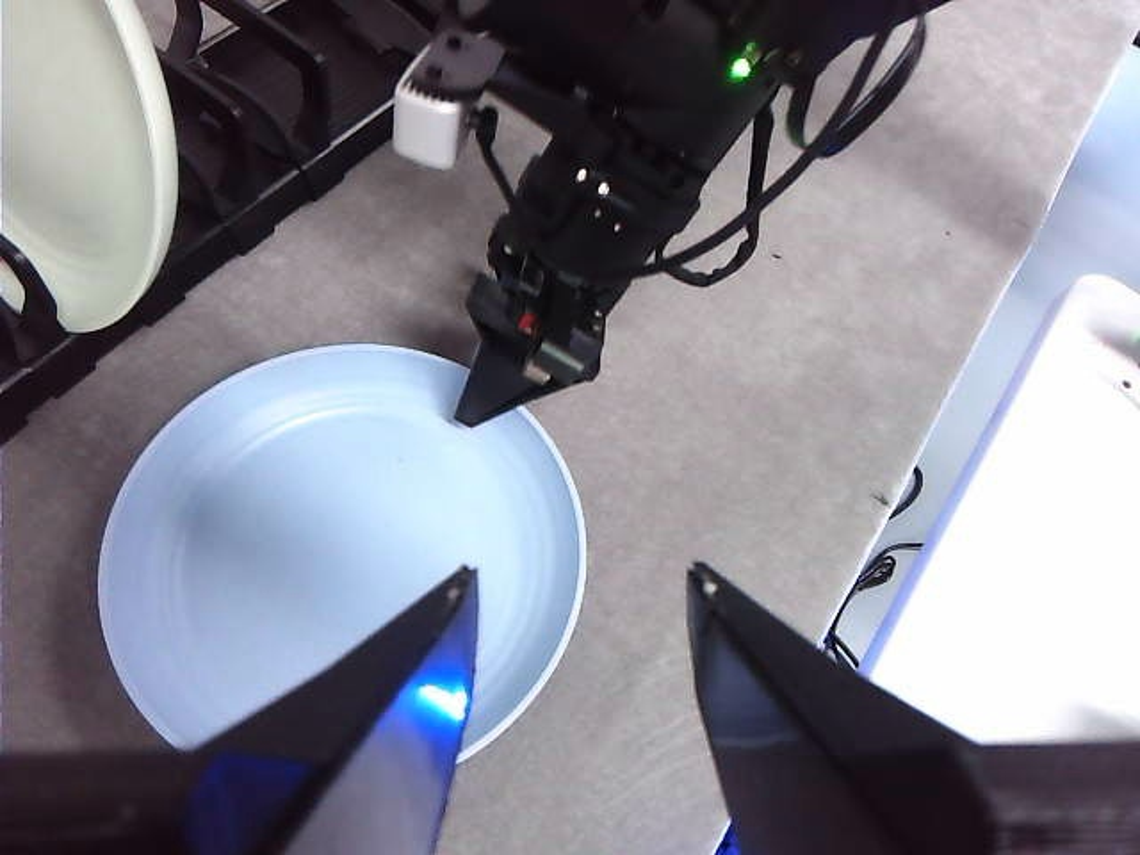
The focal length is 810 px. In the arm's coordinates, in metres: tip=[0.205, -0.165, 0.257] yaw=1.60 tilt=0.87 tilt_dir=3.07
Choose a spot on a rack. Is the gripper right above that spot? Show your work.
Rack: at (282, 98)
Where the gripper would land: (514, 787)
Offset right in the picture ≈ -0.149 m
Offset up in the picture ≈ 0.363 m
Picture right, in the arm's axes = (cos(yaw), sin(yaw)) = (cos(1.60), sin(1.60)) = (-0.029, 1.000)
Picture up, in the arm's axes = (-sin(yaw), cos(yaw)) = (-1.000, -0.029)
Move = offset right × picture right + offset up × picture up = -0.149 × (-0.029, 1.000) + 0.363 × (-1.000, -0.029) = (-0.359, -0.160) m
New position = tip + move = (0.205, -0.165) + (-0.359, -0.160) = (-0.154, -0.325) m
Distance to move = √((-0.359)² + (-0.160)²) = 0.393 m
Lined up (within 0.02 m)? 0.393 ≥ 0.02, so no
